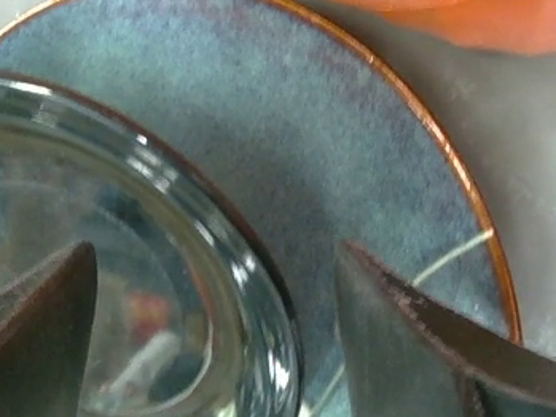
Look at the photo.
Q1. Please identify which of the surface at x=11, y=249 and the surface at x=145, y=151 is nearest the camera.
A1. The surface at x=145, y=151.

